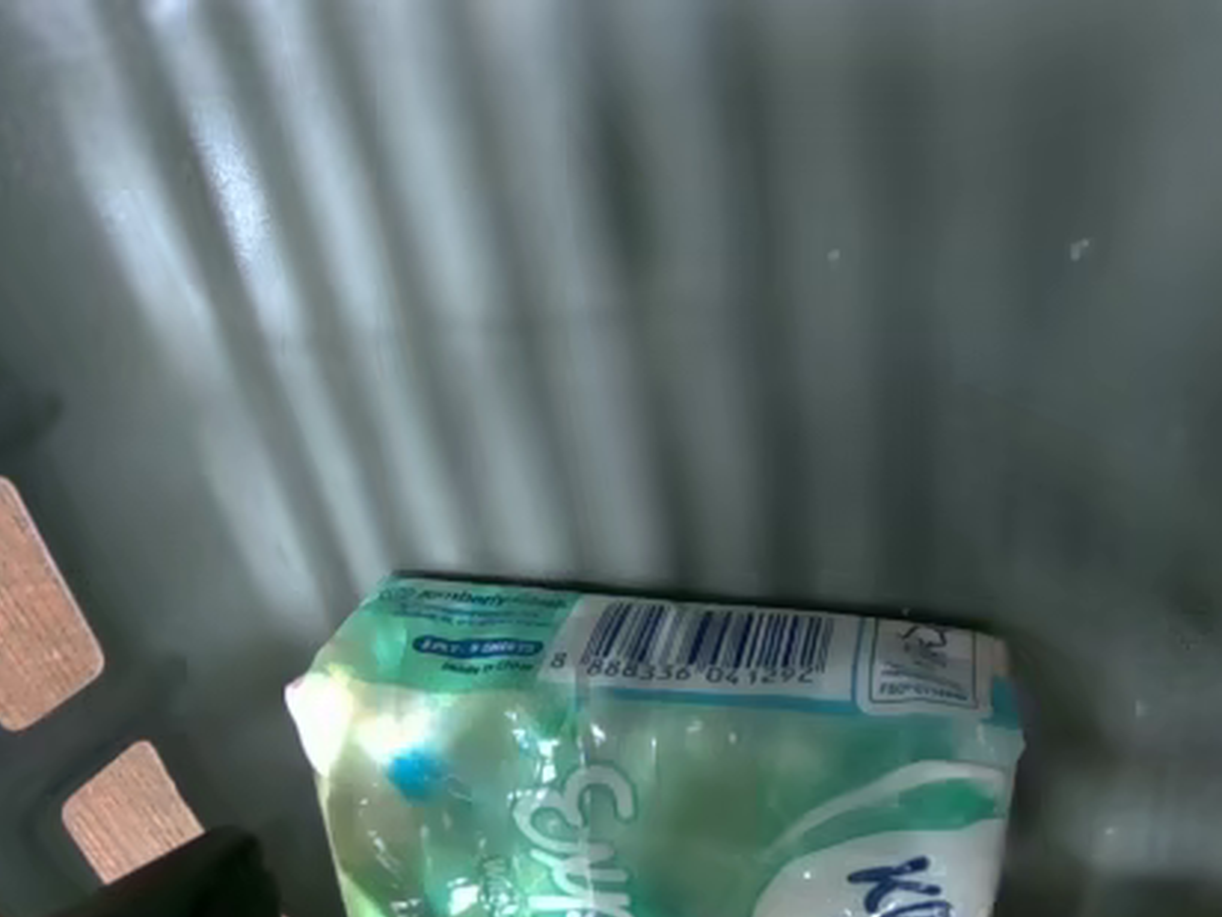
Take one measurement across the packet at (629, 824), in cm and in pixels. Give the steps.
True size ≈ 7.2 cm
Edge pixels: (321, 798), (1001, 856)
Size in the image = √((1001 − 321)² + (856 − 798)²) = 682 px
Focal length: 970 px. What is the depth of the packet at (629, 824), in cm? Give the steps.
Distance from the camera = focal length × true size ÷ size in the image = 970 × 7.2 ÷ 682 = 10.2 cm
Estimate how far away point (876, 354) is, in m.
0.096
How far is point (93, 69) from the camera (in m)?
0.094
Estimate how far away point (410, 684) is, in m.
0.098
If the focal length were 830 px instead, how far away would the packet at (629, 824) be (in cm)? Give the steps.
Distance from the camera = focal length × true size ÷ size in the image = 830 × 7.2 ÷ 682 = 8.8 cm
